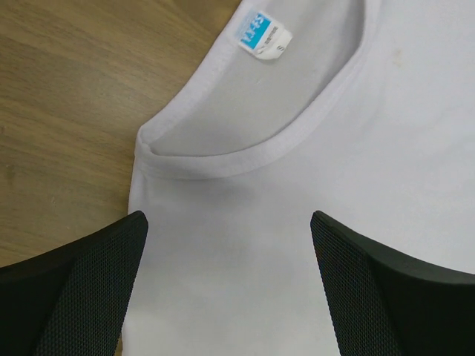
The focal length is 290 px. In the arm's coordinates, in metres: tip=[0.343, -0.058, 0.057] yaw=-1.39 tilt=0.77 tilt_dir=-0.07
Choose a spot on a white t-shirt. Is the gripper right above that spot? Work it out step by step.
White t-shirt: at (352, 127)
Where the gripper would land: (214, 201)
Gap right in the image: about 0.099 m
Gap up in the image: about 0.048 m
Image right, in the arm's axes = (cos(yaw), sin(yaw)) = (cos(-1.39), sin(-1.39)) = (0.180, -0.984)
Image up, in the arm's axes = (-sin(yaw), cos(yaw)) = (0.984, 0.180)
Move = gap right * image right + gap up * image up = 0.099 * (0.180, -0.984) + 0.048 * (0.984, 0.180) = (0.065, -0.089) m
Target = tip + move = (0.343, -0.058) + (0.065, -0.089) = (0.408, -0.147) m
Distance to move = sqrt(0.065^2 + (-0.089)^2) = 0.110 m
Lined up (within 0.02 m)? 0.110 >= 0.02, so no
